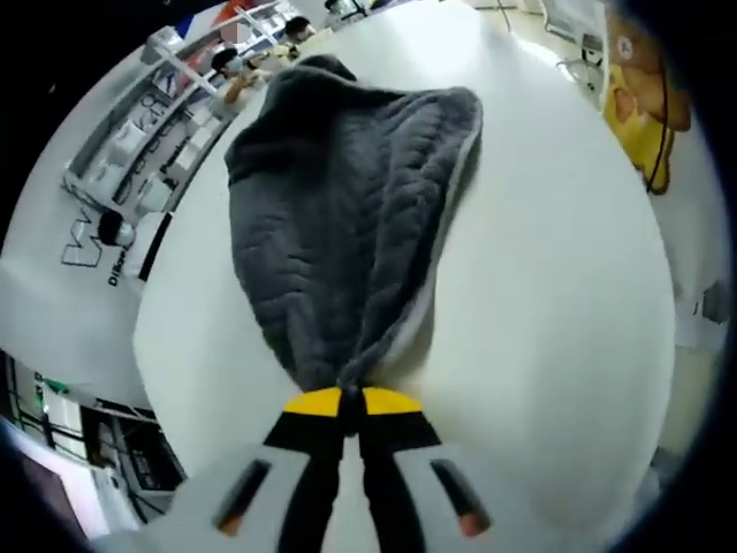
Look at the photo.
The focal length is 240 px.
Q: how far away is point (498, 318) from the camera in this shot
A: Roughly 0.114 m
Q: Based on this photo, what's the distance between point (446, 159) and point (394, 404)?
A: Roughly 0.148 m
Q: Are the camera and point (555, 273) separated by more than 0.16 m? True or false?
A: False
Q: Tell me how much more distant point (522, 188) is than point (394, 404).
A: Roughly 0.043 m
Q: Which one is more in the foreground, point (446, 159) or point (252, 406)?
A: Point (446, 159)
